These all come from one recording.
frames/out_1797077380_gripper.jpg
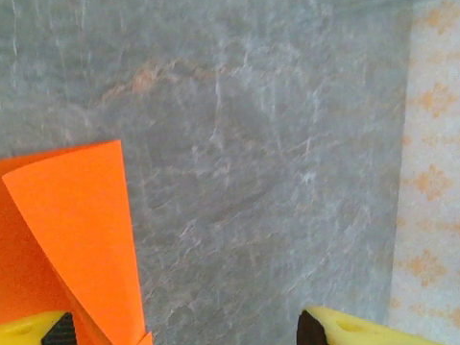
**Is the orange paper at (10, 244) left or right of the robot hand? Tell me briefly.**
My answer: left.

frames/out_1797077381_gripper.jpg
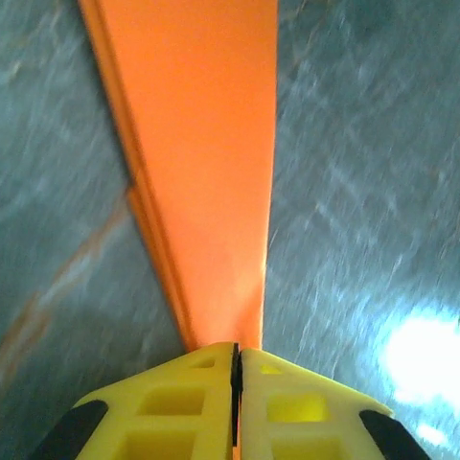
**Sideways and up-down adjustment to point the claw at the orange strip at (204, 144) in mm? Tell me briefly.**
Move the gripper 9 millimeters left and 51 millimeters up.

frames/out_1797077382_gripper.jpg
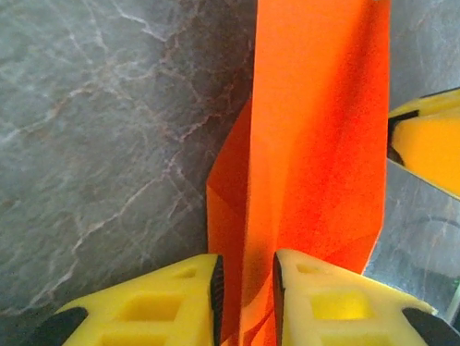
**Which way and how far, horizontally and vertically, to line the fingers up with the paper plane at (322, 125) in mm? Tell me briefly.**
Go 26 millimeters right and 20 millimeters up.

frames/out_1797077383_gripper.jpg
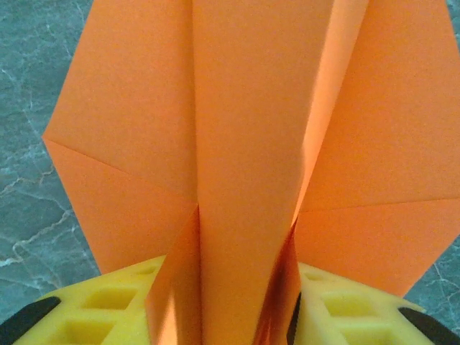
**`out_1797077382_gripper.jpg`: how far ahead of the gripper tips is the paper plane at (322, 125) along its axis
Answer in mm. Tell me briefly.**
Around 47 millimeters to go.

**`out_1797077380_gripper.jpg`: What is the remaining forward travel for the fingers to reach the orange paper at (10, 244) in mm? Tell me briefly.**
Approximately 45 millimeters.

